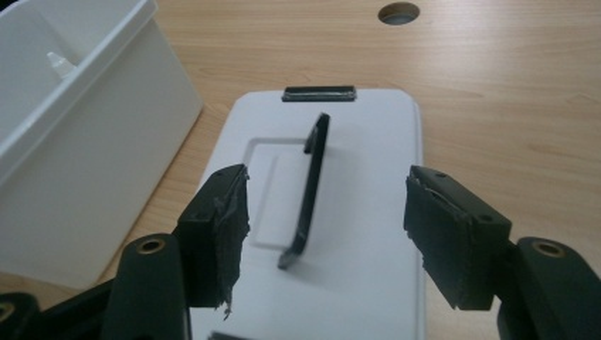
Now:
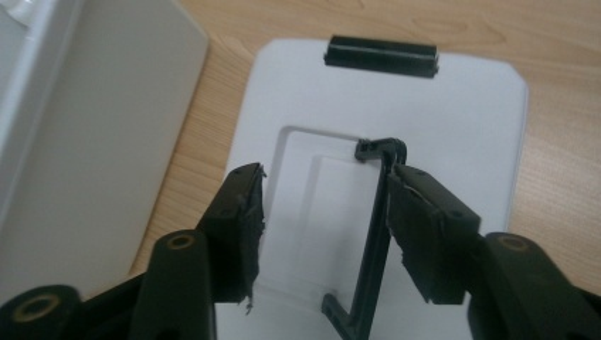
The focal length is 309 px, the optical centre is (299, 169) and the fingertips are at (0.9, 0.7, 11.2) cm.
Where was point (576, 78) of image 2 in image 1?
[450, 104]
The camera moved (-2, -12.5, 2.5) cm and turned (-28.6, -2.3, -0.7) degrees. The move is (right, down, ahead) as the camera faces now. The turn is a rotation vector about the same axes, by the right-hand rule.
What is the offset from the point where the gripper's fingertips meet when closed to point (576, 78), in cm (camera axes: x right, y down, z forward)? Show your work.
Match in image 1: (450, 104)
Lens distortion: small
Without the rotation = (450, 104) rotated by (28.6, 2.3, 0.7) degrees = (515, -97)
Parallax in y = -97 - 78 = -175 px
Pixels from centre = -97 - 169 = -266 px
Depth = (focal length * move down - pixels from centre * move ahead) / parallax = (309 * (-12.5) - (-266) * 2.5) / (-175) = (-3862.5 - (-665)) / (-175) = -3197.5 / (-175) = 18.3 cm
Right of the camera = (x - centre x) * depth / focal length = (576 - 299) * 18.3 / 309 = 16.4 cm
Down from the camera = (y - centre y) * depth / focal length = (78 - 169) * 18.3 / 309 = -5.4 cm
From the fingertips = (right, down, depth) - fingertips = (16.4, -5.4, 18.3) - (0.9, 0.7, 11.2) = (15.5, -6.1, 7.1) cm
If I closed now, would that point be between the fingertips? no
